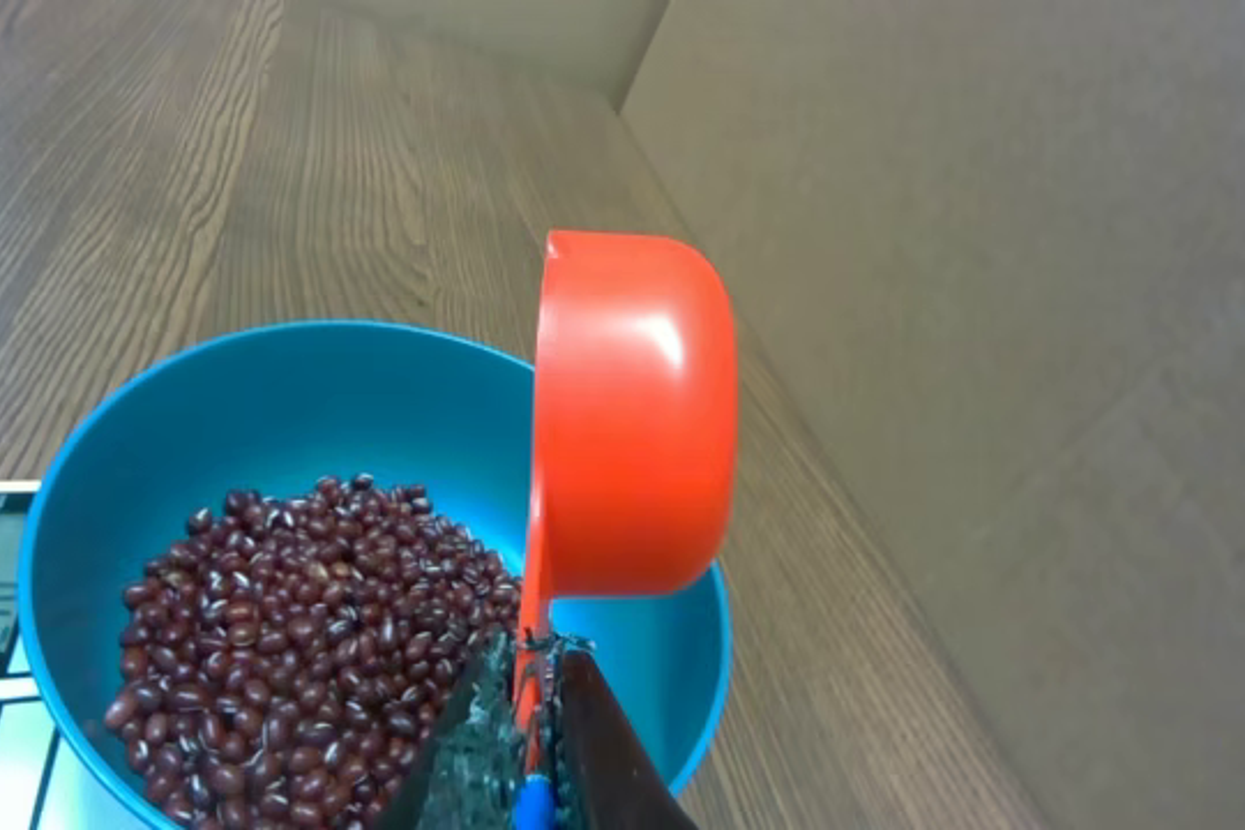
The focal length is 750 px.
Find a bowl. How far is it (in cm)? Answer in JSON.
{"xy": [282, 395], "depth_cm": 23.3}
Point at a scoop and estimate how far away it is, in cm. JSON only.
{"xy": [625, 416], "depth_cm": 10.1}
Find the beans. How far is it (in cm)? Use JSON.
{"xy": [282, 623], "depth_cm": 20.2}
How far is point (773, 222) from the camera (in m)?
0.569
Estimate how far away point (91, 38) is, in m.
0.549
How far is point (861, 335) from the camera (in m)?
0.468
